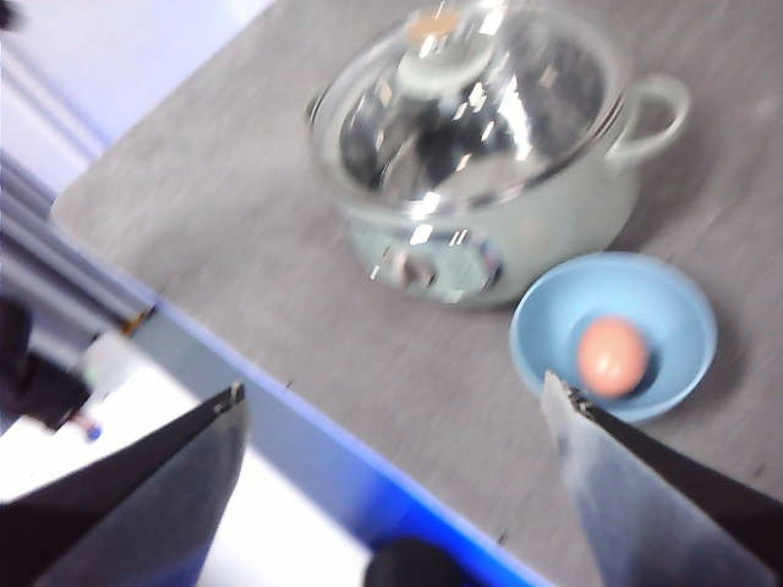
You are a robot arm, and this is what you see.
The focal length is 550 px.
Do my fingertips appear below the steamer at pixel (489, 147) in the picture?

yes

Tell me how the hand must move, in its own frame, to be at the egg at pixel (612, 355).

right 13.9 centimetres / down 9.7 centimetres / forward 20.7 centimetres

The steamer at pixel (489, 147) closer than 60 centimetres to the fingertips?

yes

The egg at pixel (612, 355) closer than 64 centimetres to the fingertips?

yes

